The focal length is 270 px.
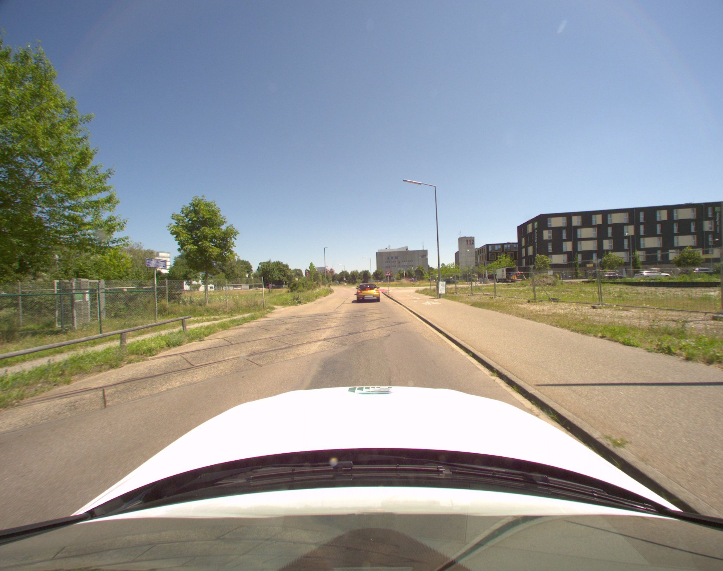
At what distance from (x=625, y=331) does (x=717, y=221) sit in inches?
3547

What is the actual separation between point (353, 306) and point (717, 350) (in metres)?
14.9

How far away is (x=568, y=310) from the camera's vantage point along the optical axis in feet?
35.5

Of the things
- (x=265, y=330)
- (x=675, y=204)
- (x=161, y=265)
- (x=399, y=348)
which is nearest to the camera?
(x=399, y=348)

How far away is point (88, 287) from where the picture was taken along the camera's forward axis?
11.8 meters

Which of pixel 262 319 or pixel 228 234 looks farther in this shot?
pixel 228 234

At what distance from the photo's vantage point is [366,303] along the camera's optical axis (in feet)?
66.6

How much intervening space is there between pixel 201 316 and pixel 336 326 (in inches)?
367

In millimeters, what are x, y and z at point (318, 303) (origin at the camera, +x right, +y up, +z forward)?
(-3862, -1597, 21918)

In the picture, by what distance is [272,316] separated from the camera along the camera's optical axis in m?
13.5

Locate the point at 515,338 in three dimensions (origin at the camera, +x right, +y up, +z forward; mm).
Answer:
(3521, -1273, 6400)

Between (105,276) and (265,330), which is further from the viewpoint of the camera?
(105,276)

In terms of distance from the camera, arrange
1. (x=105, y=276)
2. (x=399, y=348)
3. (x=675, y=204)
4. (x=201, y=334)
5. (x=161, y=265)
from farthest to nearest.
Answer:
(x=675, y=204)
(x=105, y=276)
(x=161, y=265)
(x=201, y=334)
(x=399, y=348)

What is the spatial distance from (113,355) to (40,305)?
479 inches

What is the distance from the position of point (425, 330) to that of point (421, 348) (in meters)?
2.34

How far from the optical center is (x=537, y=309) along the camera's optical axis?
1138 centimetres

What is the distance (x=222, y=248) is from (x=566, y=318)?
17892 mm

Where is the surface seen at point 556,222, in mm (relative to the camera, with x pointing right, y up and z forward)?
(45943, 14718, 65328)

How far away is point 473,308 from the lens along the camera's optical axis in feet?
41.8

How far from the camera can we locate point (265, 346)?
22.4ft

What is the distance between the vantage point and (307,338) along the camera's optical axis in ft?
25.2

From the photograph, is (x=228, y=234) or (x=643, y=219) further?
(x=643, y=219)

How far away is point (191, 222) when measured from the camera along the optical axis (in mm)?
16314
